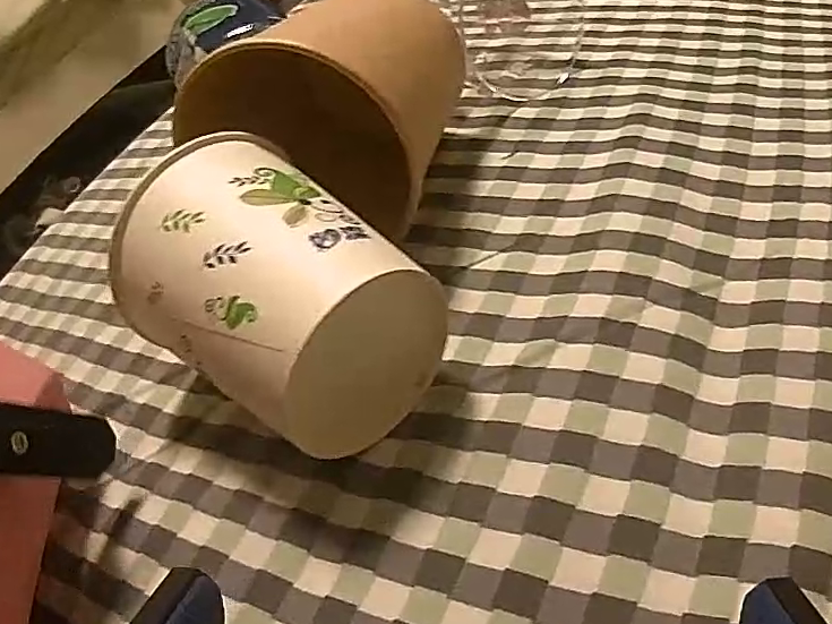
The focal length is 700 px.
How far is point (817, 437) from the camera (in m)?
0.149
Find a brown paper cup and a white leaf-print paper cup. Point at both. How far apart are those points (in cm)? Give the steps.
Brown paper cup: at (380, 97), depth ~ 18.0 cm
White leaf-print paper cup: at (236, 261), depth ~ 15.2 cm
Difference in the image plane ~ 5.8 cm
Depth difference = 18.0 - 15.2 = 2.8 cm
Distance = sqrt(difference in the image plane**2 + depth difference**2) = sqrt(5.8**2 + 2.8**2) = 6.4 cm
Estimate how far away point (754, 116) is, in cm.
24.1
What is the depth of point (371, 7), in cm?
21.0
